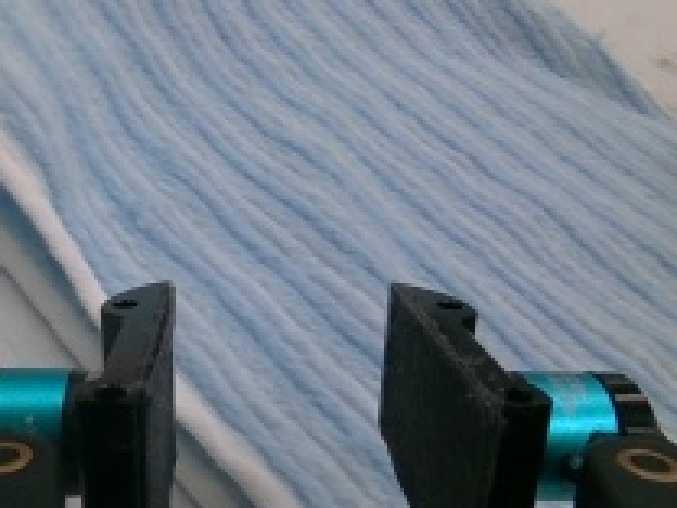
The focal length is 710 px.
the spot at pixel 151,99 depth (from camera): 20.8 cm
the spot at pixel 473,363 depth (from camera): 8.4 cm
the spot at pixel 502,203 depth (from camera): 23.8 cm
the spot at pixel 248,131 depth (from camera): 21.5 cm
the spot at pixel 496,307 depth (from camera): 19.8 cm
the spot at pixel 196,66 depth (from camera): 22.7 cm
